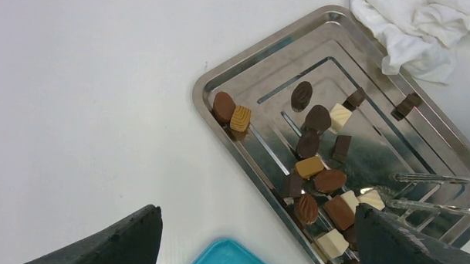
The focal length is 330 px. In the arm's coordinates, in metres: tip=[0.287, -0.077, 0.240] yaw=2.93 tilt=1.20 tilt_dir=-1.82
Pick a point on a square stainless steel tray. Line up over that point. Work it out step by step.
Square stainless steel tray: pixel (325, 52)
Spot straight below the gripper: (241, 251)
Error right in the image ~ 0.110 m
Error up in the image ~ 0.261 m
Image right, in the arm's axes = (cos(yaw), sin(yaw)) = (cos(2.93), sin(2.93)) = (-0.978, 0.210)
Image up, in the arm's axes = (-sin(yaw), cos(yaw)) = (-0.210, -0.978)
Move = error right * image right + error up * image up = 0.110 * (-0.978, 0.210) + 0.261 * (-0.210, -0.978) = (-0.162, -0.232) m
Goal = tip + move = (0.287, -0.077) + (-0.162, -0.232) = (0.125, -0.309) m
Distance to move = sqrt((-0.162)**2 + (-0.232)**2) = 0.283 m
Lined up before moving (within 0.02 m)? 0.283 >= 0.02, so no
